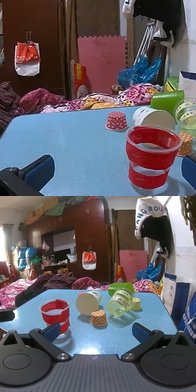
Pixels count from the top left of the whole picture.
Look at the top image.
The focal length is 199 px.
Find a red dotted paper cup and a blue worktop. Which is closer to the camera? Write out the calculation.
Red dotted paper cup: pixel (116, 120), depth ≈ 43.6 cm
Blue worktop: pixel (74, 145), depth ≈ 37.9 cm
Comparison: 37.9 < 43.6
Closer to the camera: blue worktop
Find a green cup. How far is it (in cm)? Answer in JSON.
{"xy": [166, 98], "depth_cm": 47.6}
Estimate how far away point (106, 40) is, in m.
2.65
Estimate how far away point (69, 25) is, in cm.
240.4
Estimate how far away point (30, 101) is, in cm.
117.4
